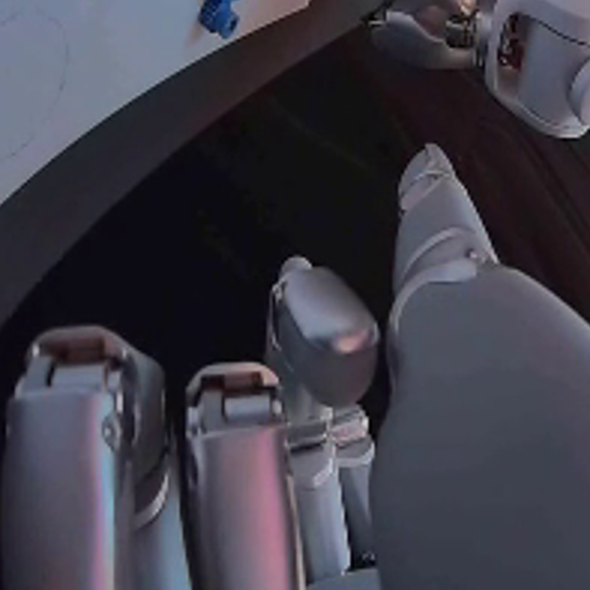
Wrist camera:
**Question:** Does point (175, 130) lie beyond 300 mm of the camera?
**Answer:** Yes

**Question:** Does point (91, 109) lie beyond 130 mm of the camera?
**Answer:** Yes

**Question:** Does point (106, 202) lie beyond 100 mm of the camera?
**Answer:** Yes

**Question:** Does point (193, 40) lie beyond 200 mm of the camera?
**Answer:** Yes

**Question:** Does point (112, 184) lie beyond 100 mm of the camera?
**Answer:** Yes

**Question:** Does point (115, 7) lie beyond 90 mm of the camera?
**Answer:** Yes

